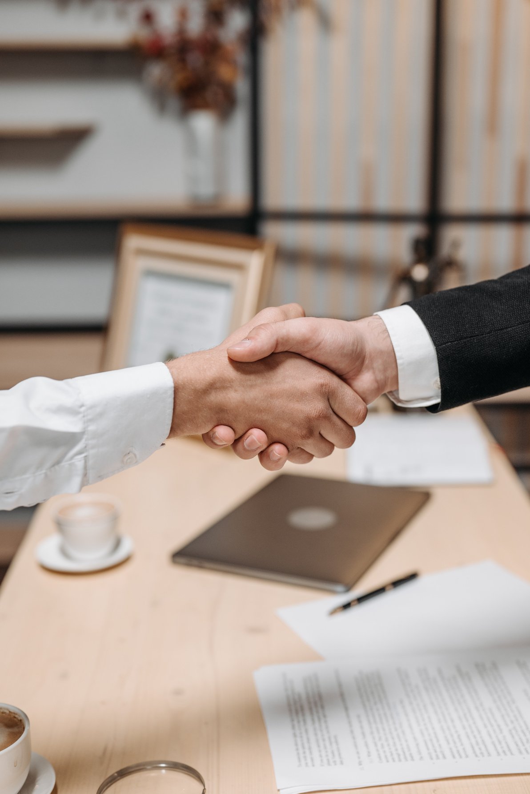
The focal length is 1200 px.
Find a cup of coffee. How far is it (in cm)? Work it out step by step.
Position in the image: (88, 525)
Edge pixels: (82, 561), (94, 494)
Size in the image = √((94 − 82)² + (561 − 494)²) = 68 px
True size ≈ 8.2 cm
Depth = focal length × true size / size in the image = 1200 × 8.2 / 68 = 144.7 cm
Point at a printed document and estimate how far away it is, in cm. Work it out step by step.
Position in the image: (419, 451)
Edge pixels: (347, 451), (487, 451)
Size in the image = 487 − 347 = 140 px
True size ≈ 20.9 cm
Depth = focal length × true size / size in the image = 1200 × 20.9 / 140 = 179.1 cm
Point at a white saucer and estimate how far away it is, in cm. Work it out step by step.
Position in the image: (70, 565)
Edge pixels: (36, 557), (130, 555)
Size in the image = √((130 − 36)² + (557 − 555)²) = 94 px
True size ≈ 11.5 cm
Depth = focal length × true size / size in the image = 1200 × 11.5 / 94 = 146.8 cm
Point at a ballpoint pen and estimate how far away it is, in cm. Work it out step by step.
Position in the image: (375, 593)
Edge pixels: (329, 613), (418, 574)
Size in the image = √((418 − 329)² + (613 − 574)²) = 97 px
True size ≈ 11.0 cm
Depth = focal length × true size / size in the image = 1200 × 11.0 / 97 = 136.1 cm
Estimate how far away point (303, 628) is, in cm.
132.3
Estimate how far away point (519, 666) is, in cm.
125.1
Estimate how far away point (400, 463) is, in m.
1.762
